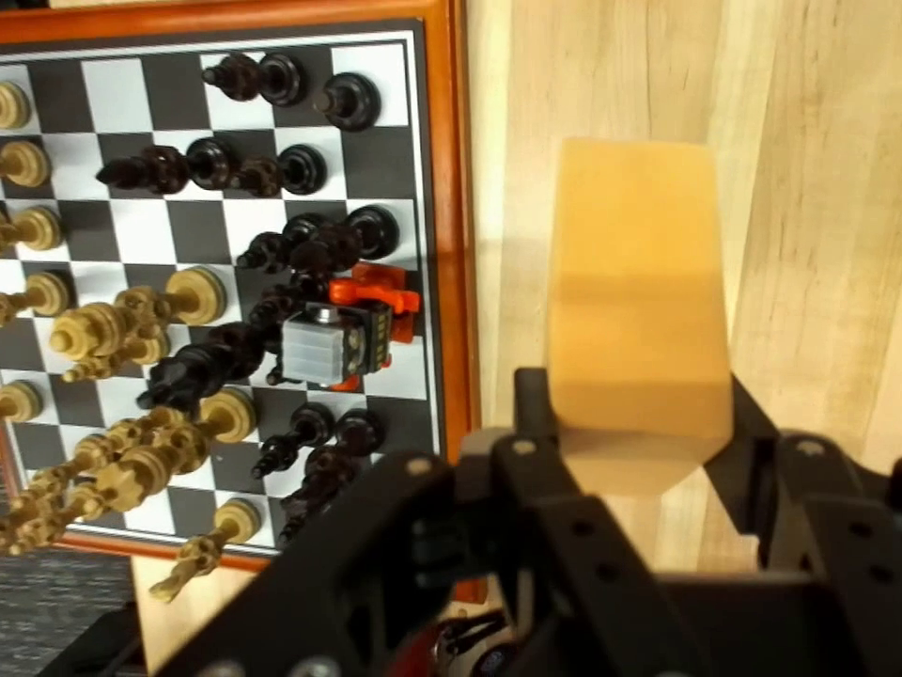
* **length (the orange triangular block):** 3.4 inches.
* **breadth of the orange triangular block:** 1.5 inches.
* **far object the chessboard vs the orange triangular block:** The chessboard.
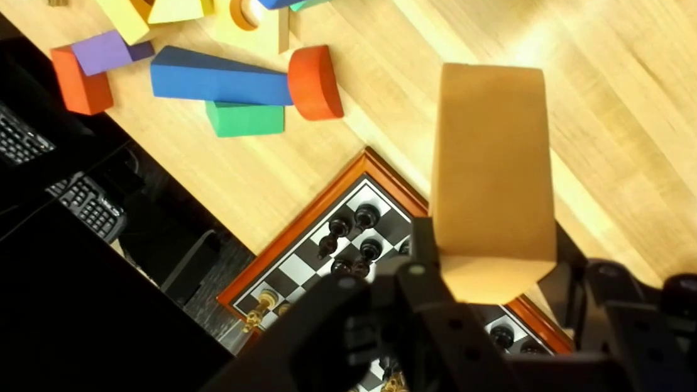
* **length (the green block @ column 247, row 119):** 3.2 inches.
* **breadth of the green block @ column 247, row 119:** 1.4 inches.
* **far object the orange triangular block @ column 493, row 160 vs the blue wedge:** The blue wedge.
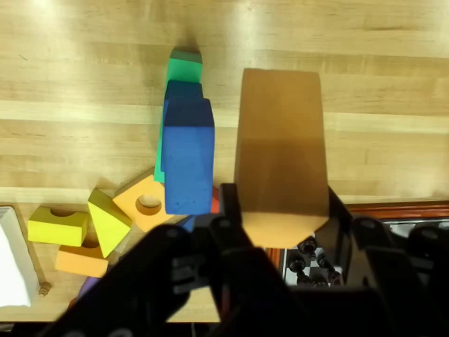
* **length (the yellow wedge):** 3.1 inches.
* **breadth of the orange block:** 1.6 inches.
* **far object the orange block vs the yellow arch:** The yellow arch.
